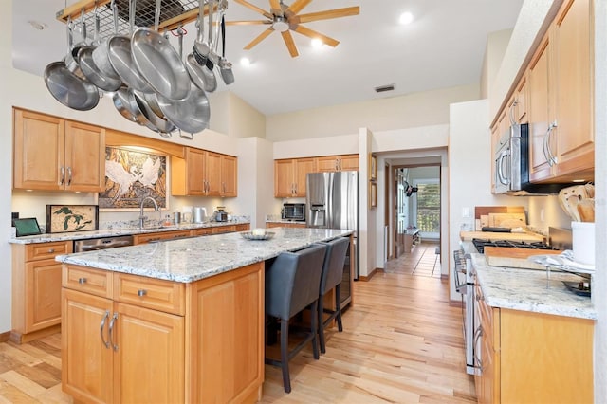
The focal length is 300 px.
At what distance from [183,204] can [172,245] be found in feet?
9.39

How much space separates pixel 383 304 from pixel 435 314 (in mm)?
594

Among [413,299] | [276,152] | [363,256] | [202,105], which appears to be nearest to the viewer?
[202,105]

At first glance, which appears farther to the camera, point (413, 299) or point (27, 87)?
point (413, 299)

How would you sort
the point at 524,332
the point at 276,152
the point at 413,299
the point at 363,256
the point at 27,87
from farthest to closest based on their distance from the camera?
the point at 276,152
the point at 363,256
the point at 413,299
the point at 27,87
the point at 524,332

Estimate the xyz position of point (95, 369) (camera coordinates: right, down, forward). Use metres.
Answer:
(-1.14, 0.92, 1.62)

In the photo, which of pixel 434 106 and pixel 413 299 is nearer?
pixel 413 299

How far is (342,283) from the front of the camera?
11.1 feet

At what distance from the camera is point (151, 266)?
1.48 metres

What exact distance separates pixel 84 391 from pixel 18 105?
2642mm

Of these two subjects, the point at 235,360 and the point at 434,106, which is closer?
the point at 235,360

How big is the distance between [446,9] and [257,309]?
366 cm

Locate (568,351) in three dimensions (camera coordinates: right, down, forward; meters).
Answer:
(0.91, 0.51, 1.01)

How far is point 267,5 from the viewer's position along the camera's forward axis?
10.8 ft

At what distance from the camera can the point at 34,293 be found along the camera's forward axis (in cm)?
269

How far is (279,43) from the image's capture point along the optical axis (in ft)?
13.2

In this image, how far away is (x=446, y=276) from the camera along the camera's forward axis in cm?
488

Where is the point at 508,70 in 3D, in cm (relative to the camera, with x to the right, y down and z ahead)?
(162, -103, 233)

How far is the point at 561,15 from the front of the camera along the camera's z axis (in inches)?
51.4

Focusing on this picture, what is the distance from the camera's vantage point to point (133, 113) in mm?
2189

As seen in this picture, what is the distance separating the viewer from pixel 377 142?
5.02 m

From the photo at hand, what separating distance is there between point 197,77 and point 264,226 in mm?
3827

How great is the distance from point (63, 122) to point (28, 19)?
1286 mm
